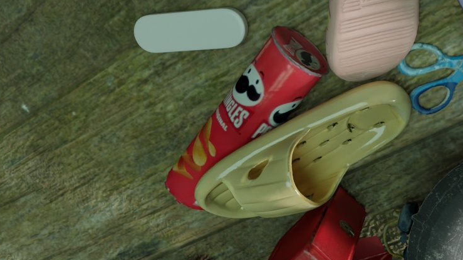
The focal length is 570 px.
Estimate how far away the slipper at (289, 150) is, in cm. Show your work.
Edge pixels: (202, 209), (408, 95)
Actual span parallel to the image plane ≈ 25.3 cm
Apparent span = sqrt((408 - 202)^2 + (209 - 95)^2) = 235 px
Depth = focal length * actual span / apparent span = 570 * 25.3 / 235 = 61.4 cm
